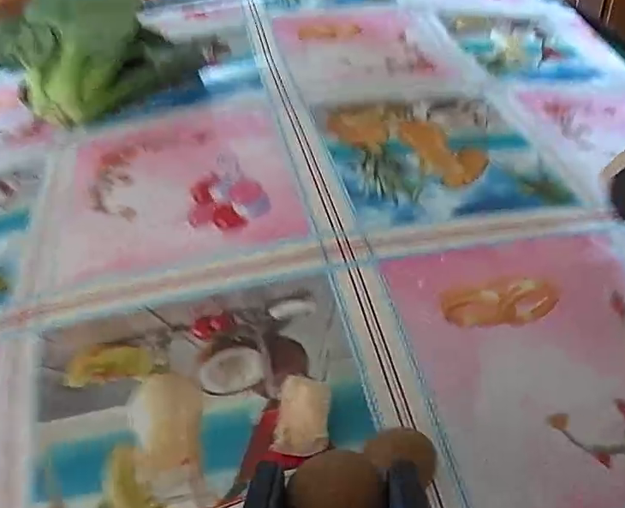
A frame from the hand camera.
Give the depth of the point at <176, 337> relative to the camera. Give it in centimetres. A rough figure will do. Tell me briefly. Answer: About 19 centimeters.
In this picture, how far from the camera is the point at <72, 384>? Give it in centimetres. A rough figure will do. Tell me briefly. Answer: 18 centimeters, roughly.
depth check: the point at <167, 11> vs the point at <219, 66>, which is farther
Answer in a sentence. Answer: The point at <167, 11> lies farther out.
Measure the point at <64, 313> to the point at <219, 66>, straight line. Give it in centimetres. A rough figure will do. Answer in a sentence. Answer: It comes to 24 centimeters.
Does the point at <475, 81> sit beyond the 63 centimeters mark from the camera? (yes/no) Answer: No.
